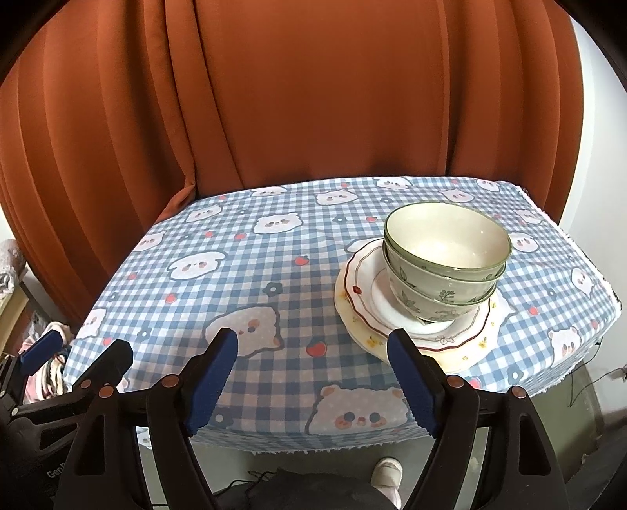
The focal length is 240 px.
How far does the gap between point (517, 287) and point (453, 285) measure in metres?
0.258

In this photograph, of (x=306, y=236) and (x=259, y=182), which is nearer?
(x=306, y=236)

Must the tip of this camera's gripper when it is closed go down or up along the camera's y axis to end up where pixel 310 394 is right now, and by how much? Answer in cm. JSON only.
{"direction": "down", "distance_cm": 8.9}

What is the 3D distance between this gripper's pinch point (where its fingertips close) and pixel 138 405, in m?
0.095

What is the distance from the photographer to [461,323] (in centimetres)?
21.2

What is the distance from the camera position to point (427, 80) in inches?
16.20

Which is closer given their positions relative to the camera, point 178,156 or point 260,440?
point 260,440

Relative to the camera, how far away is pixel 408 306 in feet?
0.671

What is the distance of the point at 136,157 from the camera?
487 millimetres

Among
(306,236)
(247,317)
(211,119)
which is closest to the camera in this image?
(247,317)

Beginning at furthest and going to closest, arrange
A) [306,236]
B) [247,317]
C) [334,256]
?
[306,236] → [334,256] → [247,317]

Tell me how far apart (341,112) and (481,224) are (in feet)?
1.512

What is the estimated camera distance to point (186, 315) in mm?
308

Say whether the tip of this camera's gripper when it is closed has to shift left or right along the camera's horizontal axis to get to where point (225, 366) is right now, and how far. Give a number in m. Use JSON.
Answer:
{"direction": "left", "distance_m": 0.038}

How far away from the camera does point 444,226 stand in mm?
231

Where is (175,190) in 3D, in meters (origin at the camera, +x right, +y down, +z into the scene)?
(-0.438, -0.253, 0.660)

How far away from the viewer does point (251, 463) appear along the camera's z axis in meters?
0.681

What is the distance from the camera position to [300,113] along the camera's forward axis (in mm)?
497

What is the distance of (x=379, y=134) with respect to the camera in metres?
0.542

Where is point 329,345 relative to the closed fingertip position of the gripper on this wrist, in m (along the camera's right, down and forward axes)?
(0.019, 0.049, 0.131)

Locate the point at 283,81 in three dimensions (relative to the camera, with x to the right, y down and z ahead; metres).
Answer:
(-0.066, -0.438, 0.434)

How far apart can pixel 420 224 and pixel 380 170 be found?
0.453m

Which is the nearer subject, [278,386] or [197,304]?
[278,386]

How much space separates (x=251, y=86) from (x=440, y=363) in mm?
625

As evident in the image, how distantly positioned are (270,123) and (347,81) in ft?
0.718

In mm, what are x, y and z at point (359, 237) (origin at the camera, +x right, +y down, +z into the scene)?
(83, -54, 412)

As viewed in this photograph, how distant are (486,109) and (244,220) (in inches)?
29.31
